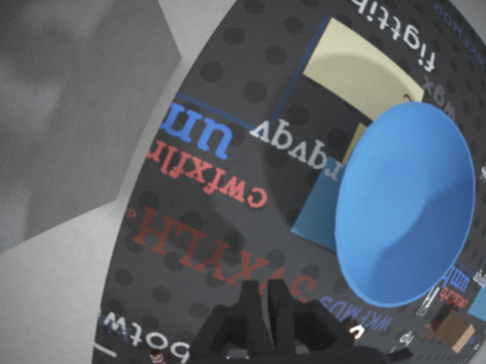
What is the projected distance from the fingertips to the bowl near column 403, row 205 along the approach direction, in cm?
roughly 3.0 cm
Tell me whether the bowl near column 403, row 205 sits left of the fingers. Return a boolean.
false
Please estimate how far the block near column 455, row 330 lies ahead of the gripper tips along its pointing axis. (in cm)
roughly 1.9 cm
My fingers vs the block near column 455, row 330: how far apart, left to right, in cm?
25.6 cm right
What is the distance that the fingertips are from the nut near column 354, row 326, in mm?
roughly 108 mm
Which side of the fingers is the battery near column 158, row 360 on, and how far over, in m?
0.086 m left
